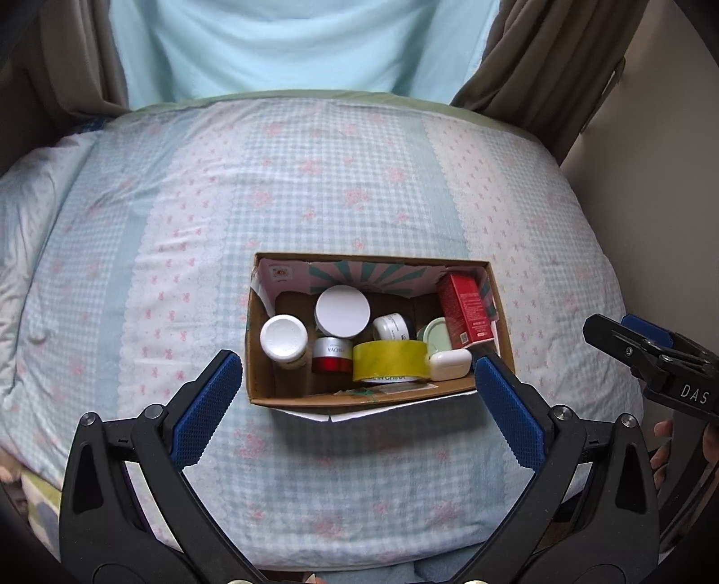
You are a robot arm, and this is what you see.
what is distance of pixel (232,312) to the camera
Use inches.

14.8 in.

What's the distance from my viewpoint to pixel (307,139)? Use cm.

54.9 cm.

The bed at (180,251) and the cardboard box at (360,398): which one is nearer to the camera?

The cardboard box.

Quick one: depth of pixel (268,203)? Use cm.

46.4 cm.

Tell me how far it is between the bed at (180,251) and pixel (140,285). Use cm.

9.6 cm.

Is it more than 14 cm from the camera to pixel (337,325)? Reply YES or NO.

YES.

